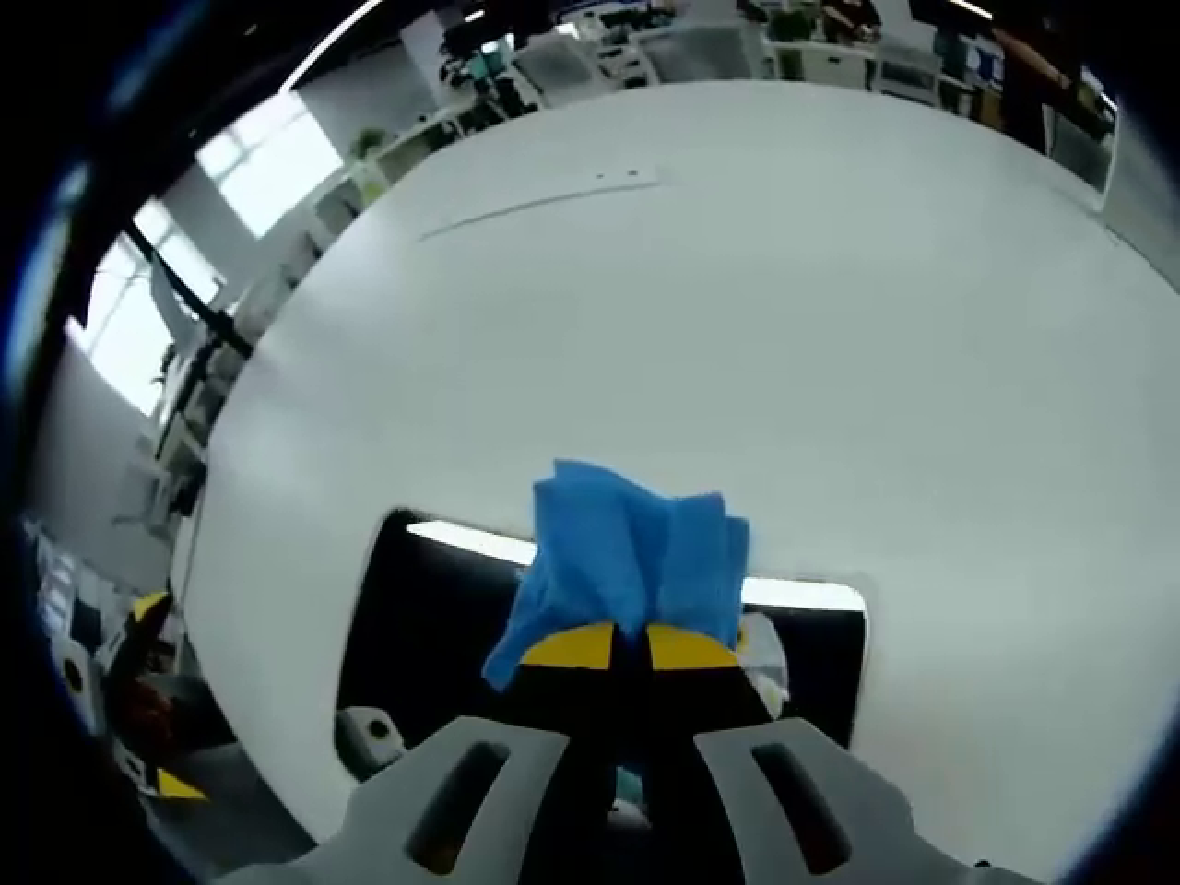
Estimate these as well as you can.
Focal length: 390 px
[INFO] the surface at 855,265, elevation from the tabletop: 0.0 centimeters
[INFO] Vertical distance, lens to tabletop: 14.5 centimeters
